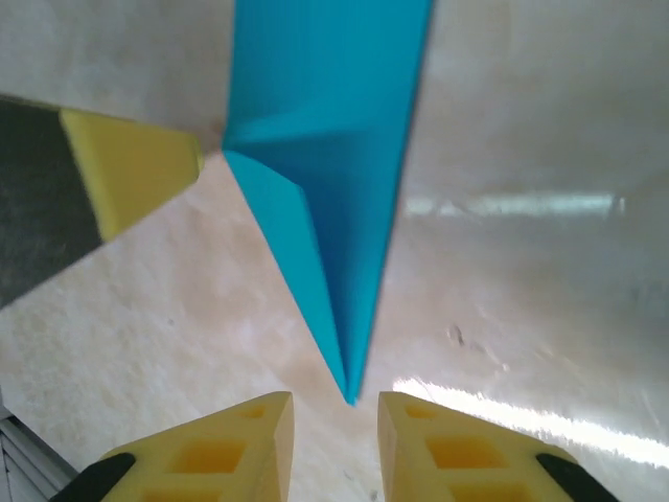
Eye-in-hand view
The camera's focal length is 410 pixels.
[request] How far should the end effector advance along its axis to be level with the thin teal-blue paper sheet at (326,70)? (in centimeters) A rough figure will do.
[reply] 10 cm.
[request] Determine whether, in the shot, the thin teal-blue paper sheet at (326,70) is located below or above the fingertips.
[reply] Above.
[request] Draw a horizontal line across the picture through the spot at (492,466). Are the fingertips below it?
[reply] No.
